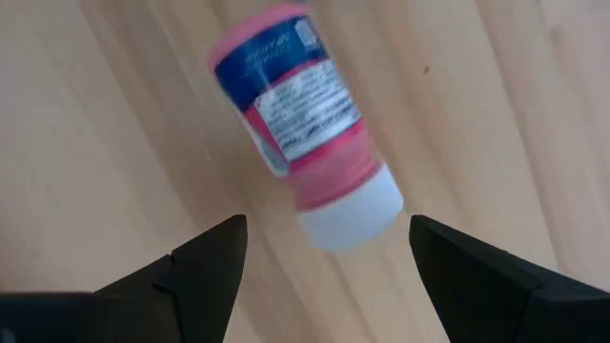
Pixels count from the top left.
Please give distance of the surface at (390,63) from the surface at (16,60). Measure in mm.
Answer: 159 mm
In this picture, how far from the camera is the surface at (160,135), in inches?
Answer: 5.4 in
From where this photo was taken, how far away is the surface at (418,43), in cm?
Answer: 12.8 cm
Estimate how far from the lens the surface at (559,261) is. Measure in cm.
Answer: 14.6 cm
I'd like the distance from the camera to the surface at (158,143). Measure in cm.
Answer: 13.8 cm
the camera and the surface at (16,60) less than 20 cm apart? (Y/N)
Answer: Y
